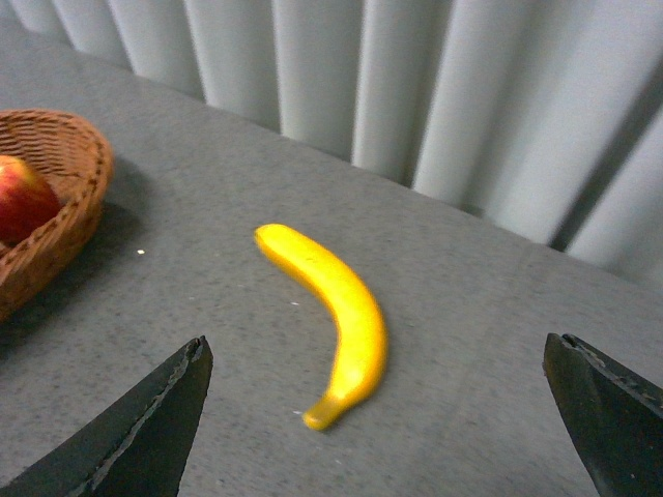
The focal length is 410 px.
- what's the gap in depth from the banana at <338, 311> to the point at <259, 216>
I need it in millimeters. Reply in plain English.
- Around 114 mm, I think.
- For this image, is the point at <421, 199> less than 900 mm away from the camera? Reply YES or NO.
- YES
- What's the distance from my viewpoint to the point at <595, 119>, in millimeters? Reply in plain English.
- Somewhere near 321 mm.
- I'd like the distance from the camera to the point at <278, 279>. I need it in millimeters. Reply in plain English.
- Estimated at 374 mm.
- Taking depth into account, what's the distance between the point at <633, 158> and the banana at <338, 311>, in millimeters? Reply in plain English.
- Best guess: 266 mm.
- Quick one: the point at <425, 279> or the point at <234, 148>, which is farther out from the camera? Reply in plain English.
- It's the point at <234, 148>.
